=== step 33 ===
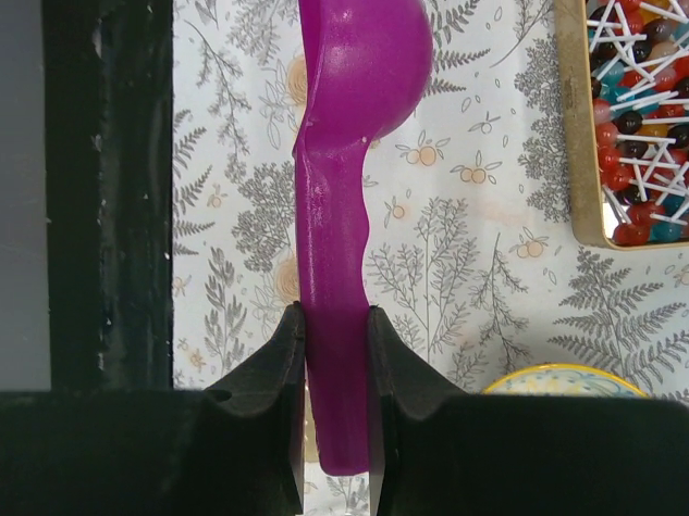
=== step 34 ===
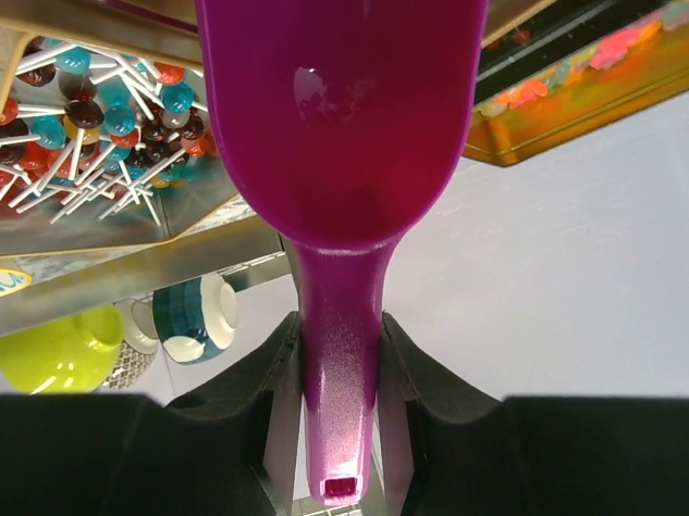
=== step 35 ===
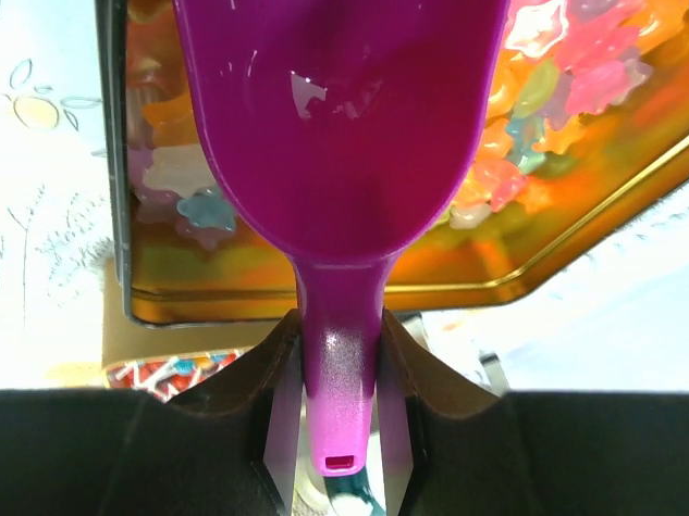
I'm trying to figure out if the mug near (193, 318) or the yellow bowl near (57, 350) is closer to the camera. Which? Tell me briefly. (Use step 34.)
The yellow bowl, I think.
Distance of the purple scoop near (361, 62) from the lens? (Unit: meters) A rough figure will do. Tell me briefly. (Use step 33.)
0.13 meters or so.
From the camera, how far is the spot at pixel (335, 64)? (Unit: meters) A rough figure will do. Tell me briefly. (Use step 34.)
Roughly 0.08 meters.
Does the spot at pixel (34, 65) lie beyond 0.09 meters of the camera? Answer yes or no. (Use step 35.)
Yes.
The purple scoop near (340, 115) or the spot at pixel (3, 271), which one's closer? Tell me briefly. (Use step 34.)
I'd say the purple scoop near (340, 115).
